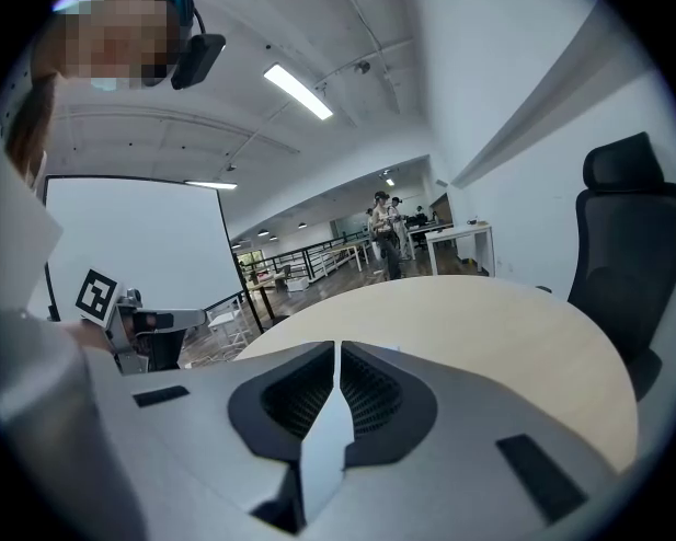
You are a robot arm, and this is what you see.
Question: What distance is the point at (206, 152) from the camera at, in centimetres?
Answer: 251.9 cm

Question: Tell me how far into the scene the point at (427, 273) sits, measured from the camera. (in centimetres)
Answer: 276.1 cm

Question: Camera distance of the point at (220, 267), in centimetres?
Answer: 109.5 cm

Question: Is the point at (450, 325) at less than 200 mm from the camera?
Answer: no

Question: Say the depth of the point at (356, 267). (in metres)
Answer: 4.853 m

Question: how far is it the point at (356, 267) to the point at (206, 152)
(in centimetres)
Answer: 474.5 cm

